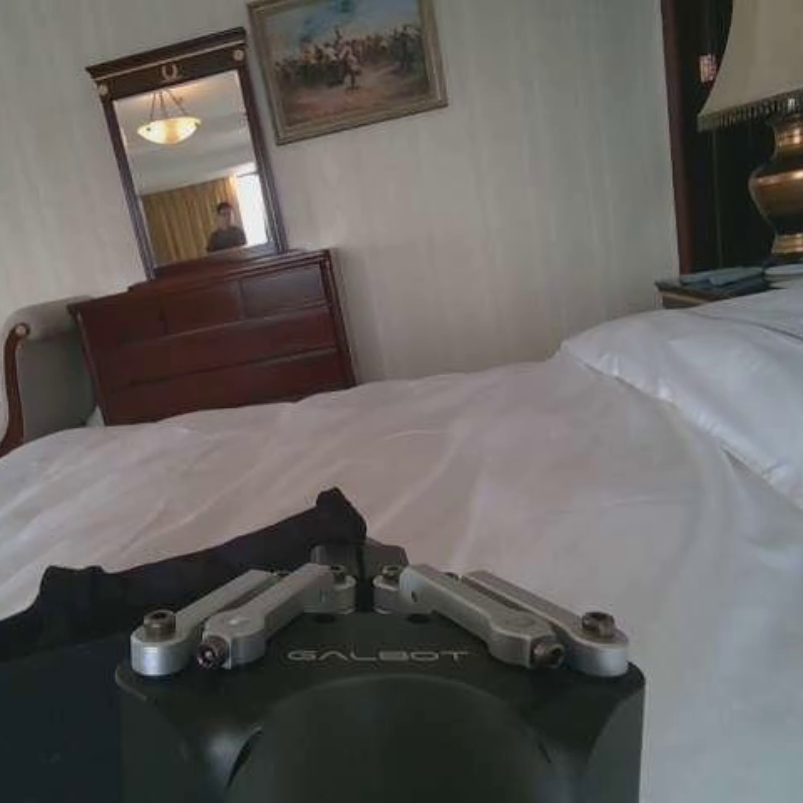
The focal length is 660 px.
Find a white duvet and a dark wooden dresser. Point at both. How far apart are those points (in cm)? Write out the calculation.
White duvet: at (577, 475), depth ≈ 65.4 cm
Dark wooden dresser: at (206, 335), depth ≈ 283.2 cm
Offset across the image ≈ 84.7 cm
Depth offset = 283.2 - 65.4 = 217.8 cm
Total distance = sqrt(offset across the image^2 + depth offset^2) = sqrt(84.7^2 + 217.8^2) = 233.7 cm
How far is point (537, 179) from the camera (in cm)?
302.3
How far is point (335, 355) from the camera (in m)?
2.808
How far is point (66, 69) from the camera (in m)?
3.055
